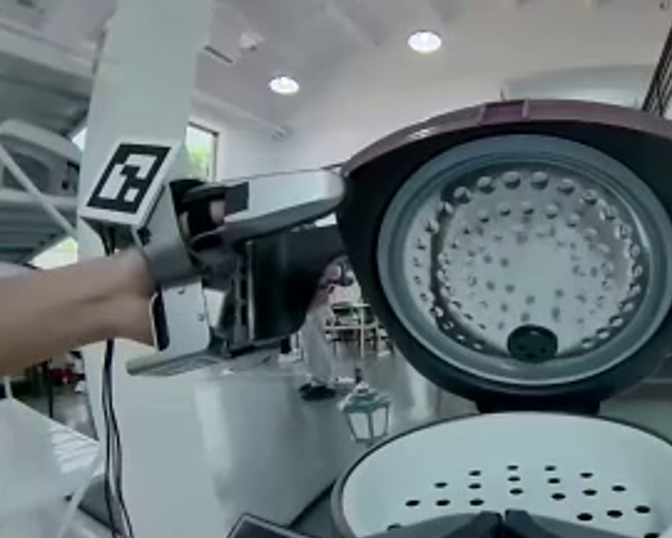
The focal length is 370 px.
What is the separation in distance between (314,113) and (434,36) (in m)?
3.679

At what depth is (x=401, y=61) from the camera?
766.3 cm

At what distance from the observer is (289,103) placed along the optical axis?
9289 millimetres

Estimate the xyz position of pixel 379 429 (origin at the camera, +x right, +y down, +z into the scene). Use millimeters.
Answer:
(54, 243, 554)

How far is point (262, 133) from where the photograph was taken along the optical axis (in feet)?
30.792

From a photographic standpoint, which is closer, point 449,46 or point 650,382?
point 650,382

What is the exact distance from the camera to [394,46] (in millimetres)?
7722

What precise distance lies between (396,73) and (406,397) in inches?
276.44

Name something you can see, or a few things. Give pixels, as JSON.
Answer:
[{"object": "tray", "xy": [511, 476]}]

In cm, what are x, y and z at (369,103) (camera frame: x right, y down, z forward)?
(53.4, -352.2, 811.4)

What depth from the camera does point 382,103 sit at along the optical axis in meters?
7.946

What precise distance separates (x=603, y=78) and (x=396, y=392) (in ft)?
22.230

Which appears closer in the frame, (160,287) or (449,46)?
(160,287)

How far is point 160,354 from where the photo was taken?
0.253 metres

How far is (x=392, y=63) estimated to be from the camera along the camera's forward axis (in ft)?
25.543

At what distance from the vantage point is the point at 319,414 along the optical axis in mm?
2797

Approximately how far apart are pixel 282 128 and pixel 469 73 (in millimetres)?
4503

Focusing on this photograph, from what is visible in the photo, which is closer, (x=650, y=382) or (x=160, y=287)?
(x=160, y=287)
